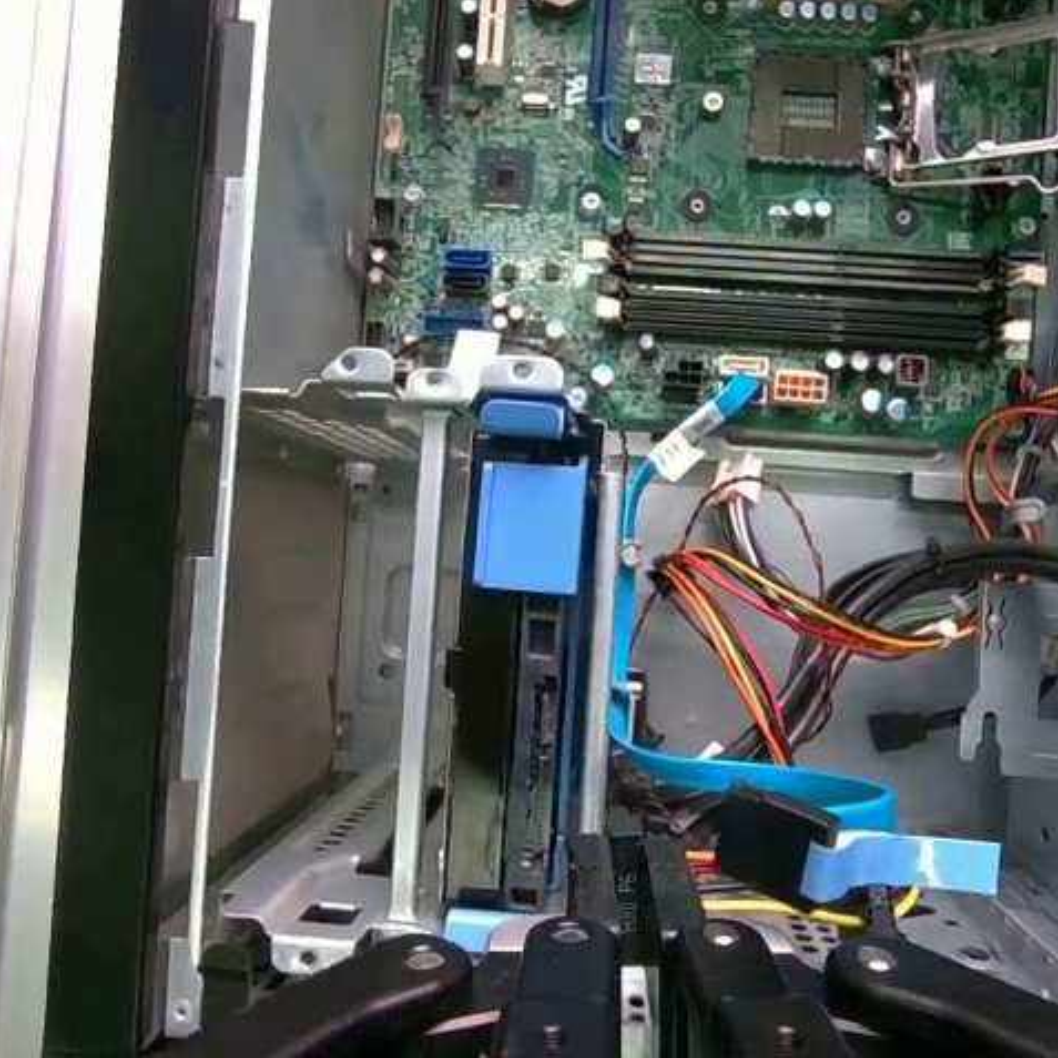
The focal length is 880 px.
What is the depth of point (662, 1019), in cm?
11.6
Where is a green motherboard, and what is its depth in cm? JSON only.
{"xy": [679, 227], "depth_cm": 32.6}
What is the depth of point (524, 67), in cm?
33.0
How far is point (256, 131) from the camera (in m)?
0.179
